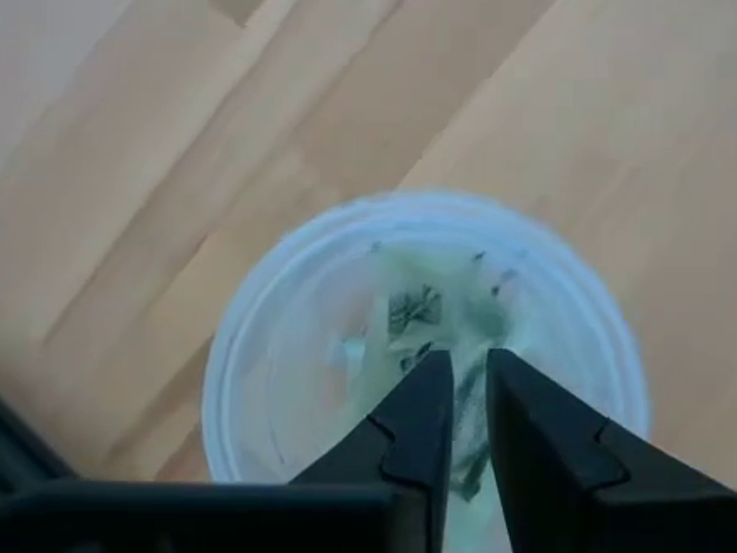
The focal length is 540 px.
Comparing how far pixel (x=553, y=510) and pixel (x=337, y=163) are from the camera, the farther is pixel (x=337, y=163).
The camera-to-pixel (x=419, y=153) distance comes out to 21.4 cm.
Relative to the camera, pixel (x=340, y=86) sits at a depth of 22.0 cm.
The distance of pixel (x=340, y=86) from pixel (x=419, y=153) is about 4.2 cm.
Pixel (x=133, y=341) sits 23.1 cm from the camera.
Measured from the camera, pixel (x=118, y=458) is 23.0 cm away.
